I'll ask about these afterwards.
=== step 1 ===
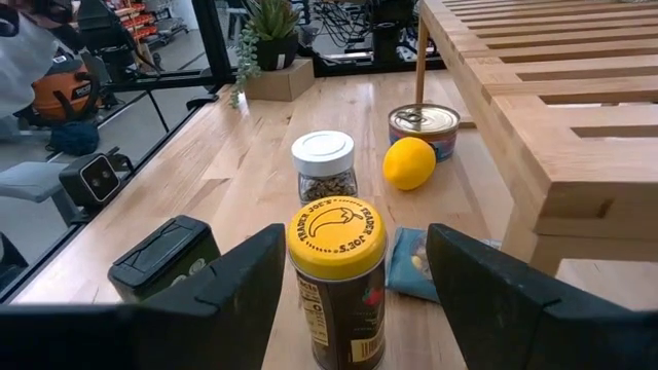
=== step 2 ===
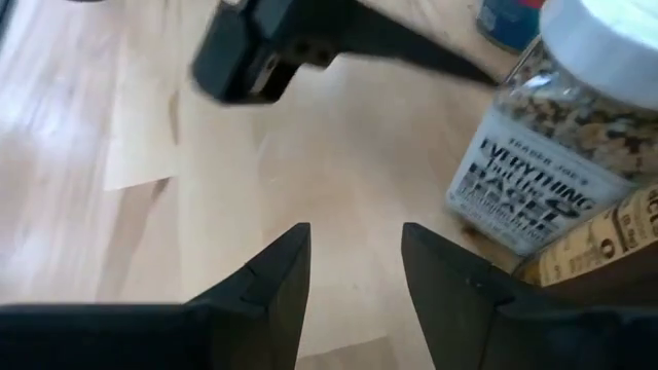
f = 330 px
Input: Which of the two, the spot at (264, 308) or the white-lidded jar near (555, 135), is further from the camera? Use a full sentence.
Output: Between the spot at (264, 308) and the white-lidded jar near (555, 135), the greater distance from the camera belongs to the white-lidded jar near (555, 135).
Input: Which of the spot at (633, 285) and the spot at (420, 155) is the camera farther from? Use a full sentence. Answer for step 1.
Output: Looking at the spot at (633, 285) and the spot at (420, 155), the one further back is the spot at (420, 155).
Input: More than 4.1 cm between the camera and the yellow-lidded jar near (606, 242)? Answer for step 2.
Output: Yes.
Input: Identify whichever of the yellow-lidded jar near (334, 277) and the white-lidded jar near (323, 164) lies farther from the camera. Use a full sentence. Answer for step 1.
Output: Checking the yellow-lidded jar near (334, 277) against the white-lidded jar near (323, 164), the farther from the camera turns out to be the white-lidded jar.
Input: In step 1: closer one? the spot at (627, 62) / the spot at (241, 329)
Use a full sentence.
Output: Comparing the spot at (627, 62) with the spot at (241, 329), the nearer to the camera is the spot at (241, 329).
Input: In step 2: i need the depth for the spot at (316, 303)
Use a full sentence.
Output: The distance from the camera to the spot at (316, 303) is 14.1 cm.
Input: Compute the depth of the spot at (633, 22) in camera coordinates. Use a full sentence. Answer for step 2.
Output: The spot at (633, 22) lies at roughly 6.4 cm from the camera.
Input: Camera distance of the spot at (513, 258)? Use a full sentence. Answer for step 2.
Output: The spot at (513, 258) appears at a camera distance of 14.0 cm.
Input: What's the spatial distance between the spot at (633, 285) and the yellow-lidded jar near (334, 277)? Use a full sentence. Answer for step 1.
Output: The direct distance between the spot at (633, 285) and the yellow-lidded jar near (334, 277) works out to 24.1 cm.
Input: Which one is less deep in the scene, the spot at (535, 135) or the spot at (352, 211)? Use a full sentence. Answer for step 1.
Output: The spot at (535, 135) and the spot at (352, 211) differ in depth, and the closer of them is the spot at (535, 135).
